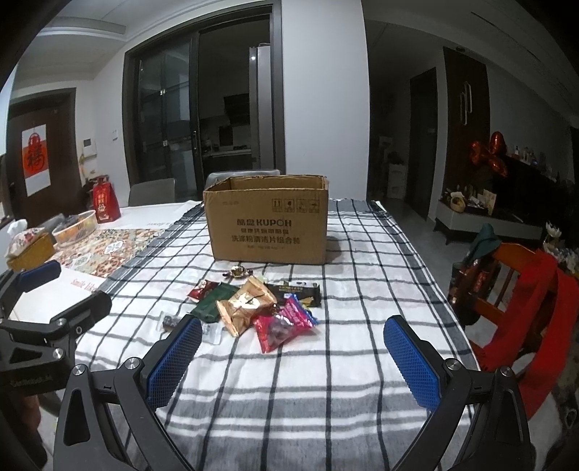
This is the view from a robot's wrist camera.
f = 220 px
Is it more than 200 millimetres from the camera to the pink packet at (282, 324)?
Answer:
yes
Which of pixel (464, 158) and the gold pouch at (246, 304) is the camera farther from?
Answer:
pixel (464, 158)
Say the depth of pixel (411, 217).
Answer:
around 2659 millimetres
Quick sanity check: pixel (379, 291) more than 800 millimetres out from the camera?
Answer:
no
